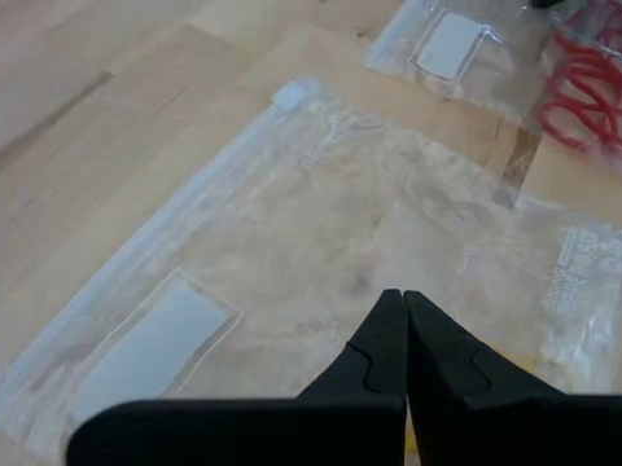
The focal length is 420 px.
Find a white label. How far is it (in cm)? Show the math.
Pixel: (447, 49)
Endpoints: (432, 36), (468, 56)
Size in pixels = √((468 - 432)² + (56 - 36)²) = 41 px
Real size ≈ 2.3 cm
Depth = focal length × real size / size in pixels = 420 × 2.3 / 41 = 23.6 cm
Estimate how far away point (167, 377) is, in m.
0.120
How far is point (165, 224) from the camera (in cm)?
14.4
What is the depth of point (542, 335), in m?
0.146
